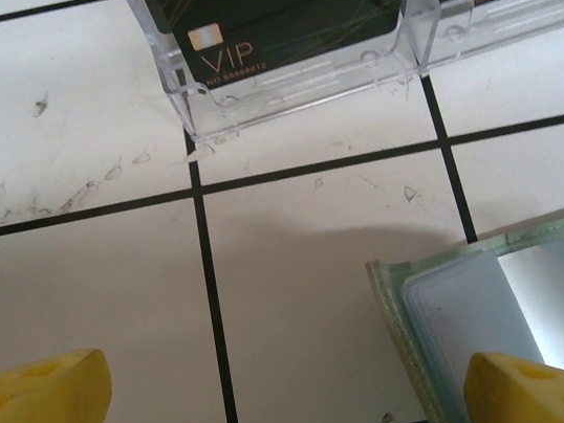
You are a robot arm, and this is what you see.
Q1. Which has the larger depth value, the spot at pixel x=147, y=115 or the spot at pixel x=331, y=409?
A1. spot at pixel x=147, y=115

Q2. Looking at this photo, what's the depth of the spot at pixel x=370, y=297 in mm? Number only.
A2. 152

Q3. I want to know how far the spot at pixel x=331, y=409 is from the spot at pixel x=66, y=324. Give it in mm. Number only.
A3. 105

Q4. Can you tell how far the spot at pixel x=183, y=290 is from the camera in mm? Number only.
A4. 157

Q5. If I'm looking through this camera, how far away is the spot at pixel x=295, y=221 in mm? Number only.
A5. 161

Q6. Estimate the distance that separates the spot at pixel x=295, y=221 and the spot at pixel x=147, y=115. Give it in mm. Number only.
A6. 77

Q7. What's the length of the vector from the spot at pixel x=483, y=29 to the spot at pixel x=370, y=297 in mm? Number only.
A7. 122

